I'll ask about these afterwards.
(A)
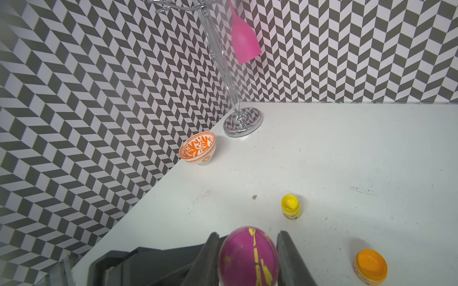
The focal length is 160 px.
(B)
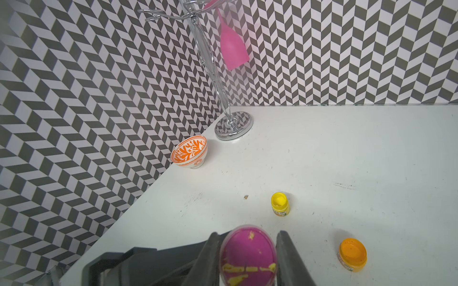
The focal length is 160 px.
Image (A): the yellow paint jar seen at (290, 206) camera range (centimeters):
29
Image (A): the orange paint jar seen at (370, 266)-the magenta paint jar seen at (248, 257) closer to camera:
magenta paint jar
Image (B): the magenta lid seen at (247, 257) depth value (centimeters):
10
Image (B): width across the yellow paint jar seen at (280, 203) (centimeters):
3
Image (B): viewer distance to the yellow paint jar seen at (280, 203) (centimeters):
30
